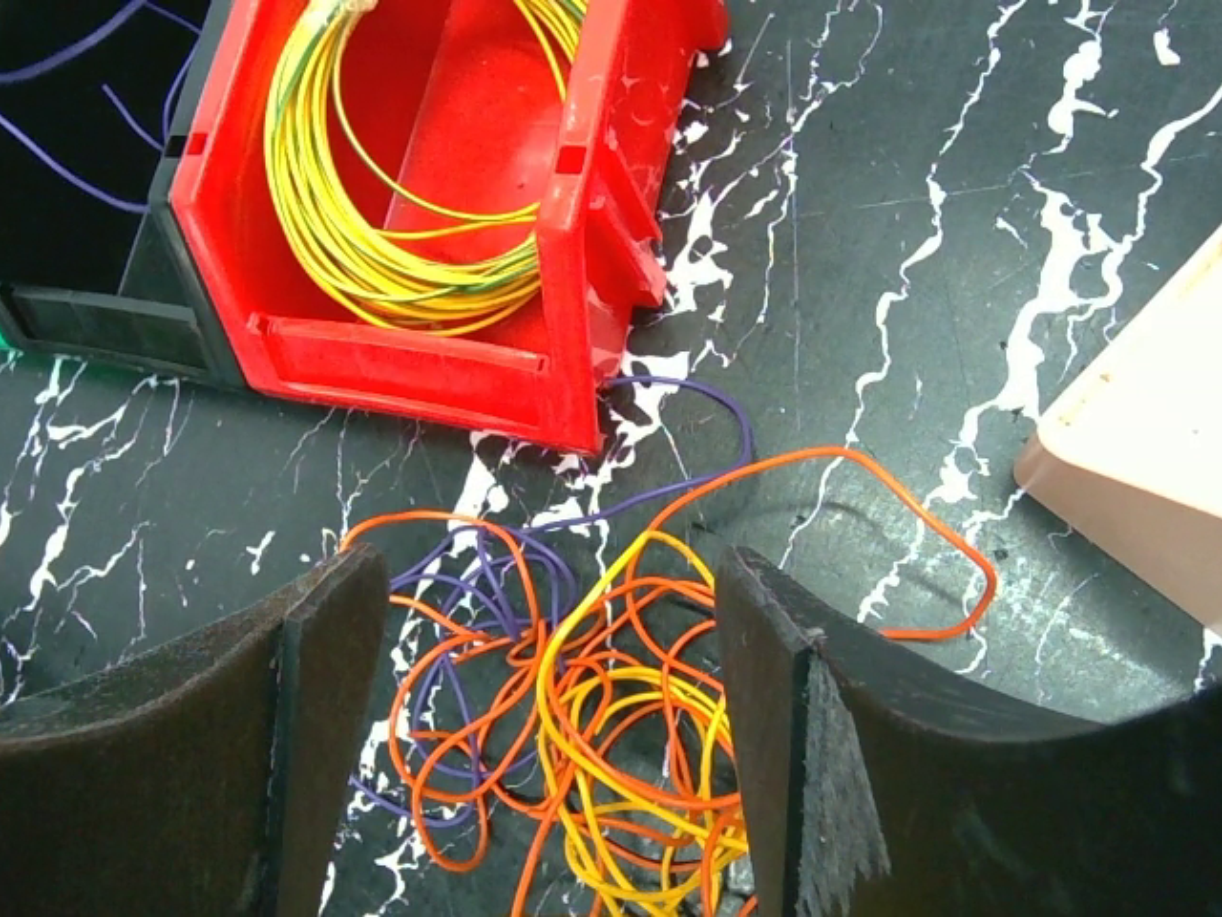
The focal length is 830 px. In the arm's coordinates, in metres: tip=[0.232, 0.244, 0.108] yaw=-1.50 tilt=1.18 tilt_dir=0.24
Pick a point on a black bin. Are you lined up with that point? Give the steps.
Black bin: at (4, 211)
Going straight down, the gripper lands at: (678, 612)
Gap right in the image ≈ -0.222 m
Gap up in the image ≈ 0.143 m
Image right, in the arm's axes = (cos(yaw), sin(yaw)) = (cos(-1.50), sin(-1.50)) = (0.071, -0.997)
Image up, in the arm's axes = (-sin(yaw), cos(yaw)) = (0.997, 0.071)
Move = gap right × image right + gap up × image up = -0.222 × (0.071, -0.997) + 0.143 × (0.997, 0.071) = (0.127, 0.231) m
New position = tip + move = (0.232, 0.244) + (0.127, 0.231) = (0.359, 0.475) m
Distance to move = √(0.127² + 0.231²) = 0.264 m
Lined up (within 0.02 m)? 0.264 ≥ 0.02, so no
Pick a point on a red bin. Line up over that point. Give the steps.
Red bin: at (464, 123)
Going straight down, the gripper lands at: (678, 612)
Gap right in the image ≈ -0.067 m
Gap up in the image ≈ 0.172 m
Image right, in the arm's axes = (cos(yaw), sin(yaw)) = (cos(-1.50), sin(-1.50)) = (0.071, -0.997)
Image up, in the arm's axes = (-sin(yaw), cos(yaw)) = (0.997, 0.071)
Move = gap right × image right + gap up × image up = -0.067 × (0.071, -0.997) + 0.172 × (0.997, 0.071) = (0.167, 0.079) m
New position = tip + move = (0.232, 0.244) + (0.167, 0.079) = (0.399, 0.323) m
Distance to move = √(0.167² + 0.079²) = 0.185 m
Lined up before the move (within 0.02 m)? 0.185 ≥ 0.02, so no
